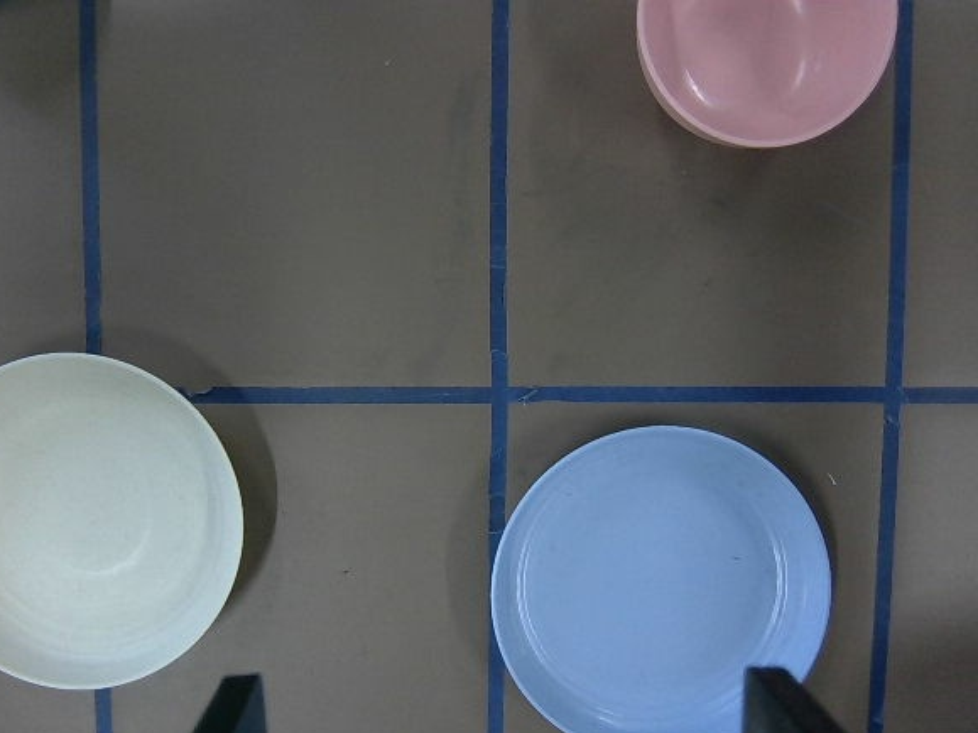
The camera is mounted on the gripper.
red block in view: no
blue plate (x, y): (x=661, y=591)
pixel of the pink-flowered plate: can't see any pink-flowered plate
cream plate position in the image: (x=75, y=519)
